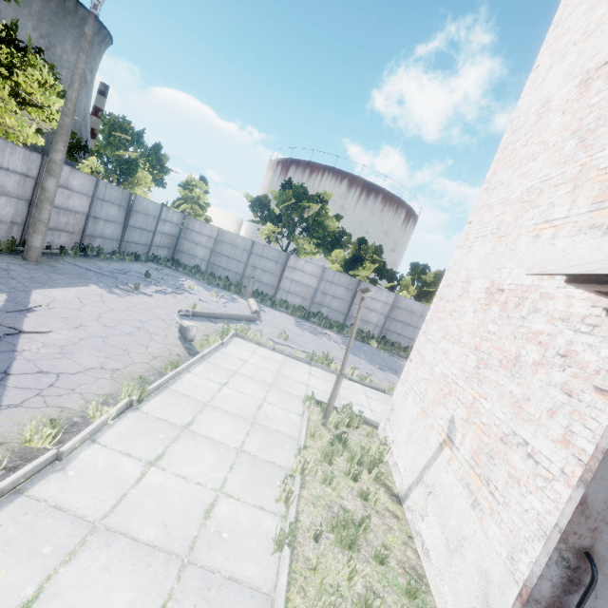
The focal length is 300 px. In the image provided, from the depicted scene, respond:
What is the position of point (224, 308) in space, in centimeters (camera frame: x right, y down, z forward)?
(-388, 21, 1486)

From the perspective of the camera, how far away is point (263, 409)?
6770mm

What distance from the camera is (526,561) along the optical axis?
2836mm

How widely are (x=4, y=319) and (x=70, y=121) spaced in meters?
7.88

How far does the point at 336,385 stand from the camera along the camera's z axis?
6871mm

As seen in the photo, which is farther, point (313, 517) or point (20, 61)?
point (20, 61)

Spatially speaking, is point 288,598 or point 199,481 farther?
point 199,481

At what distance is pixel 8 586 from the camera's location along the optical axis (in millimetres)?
2504

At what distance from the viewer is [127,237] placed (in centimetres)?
1812

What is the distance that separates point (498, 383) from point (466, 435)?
89cm

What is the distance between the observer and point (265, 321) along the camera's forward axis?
602 inches

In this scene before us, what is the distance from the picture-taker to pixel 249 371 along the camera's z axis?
8508 mm

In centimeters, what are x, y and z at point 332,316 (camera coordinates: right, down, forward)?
(218, 100, 2369)

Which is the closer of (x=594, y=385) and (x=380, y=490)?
(x=594, y=385)

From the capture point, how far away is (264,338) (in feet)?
40.2

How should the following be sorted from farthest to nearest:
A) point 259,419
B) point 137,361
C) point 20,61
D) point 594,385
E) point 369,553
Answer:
1. point 20,61
2. point 137,361
3. point 259,419
4. point 369,553
5. point 594,385

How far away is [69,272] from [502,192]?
13.9 metres

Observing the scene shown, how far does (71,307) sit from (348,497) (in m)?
8.47

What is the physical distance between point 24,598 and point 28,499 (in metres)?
1.03

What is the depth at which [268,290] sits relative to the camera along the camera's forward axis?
78.1 feet

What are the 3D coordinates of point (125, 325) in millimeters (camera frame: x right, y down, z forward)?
(-4994, 599, 8523)

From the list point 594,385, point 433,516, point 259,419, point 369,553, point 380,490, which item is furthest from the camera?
point 259,419

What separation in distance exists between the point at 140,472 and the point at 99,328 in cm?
507
